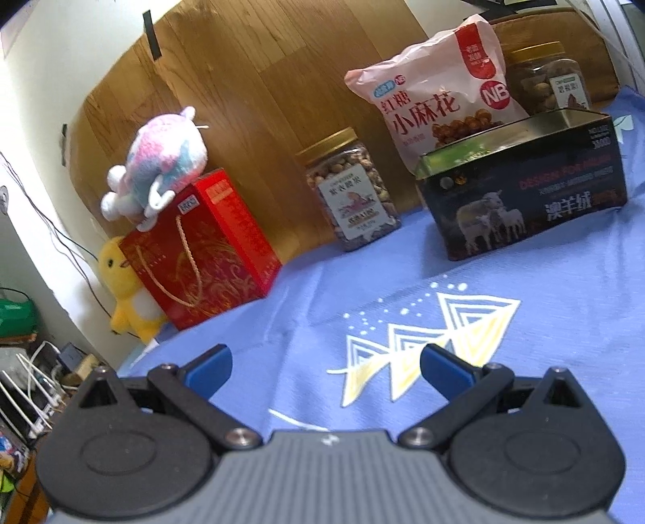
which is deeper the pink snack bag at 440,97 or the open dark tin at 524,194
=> That's the pink snack bag.
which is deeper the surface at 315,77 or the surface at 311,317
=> That's the surface at 315,77.
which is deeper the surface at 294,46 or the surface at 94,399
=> That's the surface at 294,46.
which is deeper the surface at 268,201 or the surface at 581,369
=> That's the surface at 268,201.
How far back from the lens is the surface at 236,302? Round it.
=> Approximately 45 cm.
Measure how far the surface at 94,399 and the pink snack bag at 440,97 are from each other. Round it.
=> About 43 cm apart.
